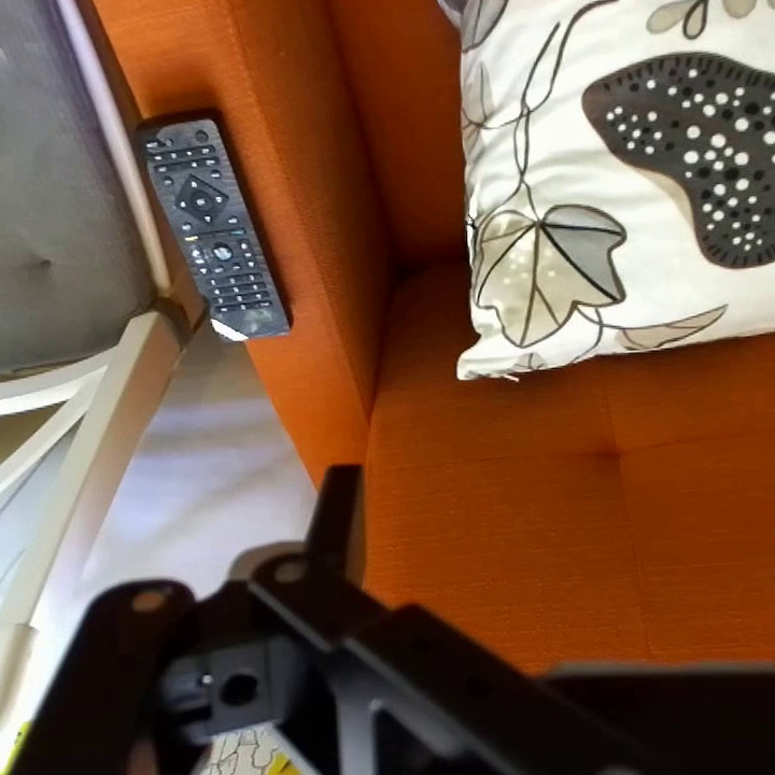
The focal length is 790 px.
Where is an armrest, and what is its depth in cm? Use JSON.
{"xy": [238, 57], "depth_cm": 47.0}
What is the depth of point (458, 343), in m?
0.666
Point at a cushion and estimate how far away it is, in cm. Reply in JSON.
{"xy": [769, 165], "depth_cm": 46.0}
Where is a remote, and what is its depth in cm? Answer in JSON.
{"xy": [181, 143], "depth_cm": 47.1}
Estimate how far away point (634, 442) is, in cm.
56.2
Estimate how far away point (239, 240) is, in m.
0.511
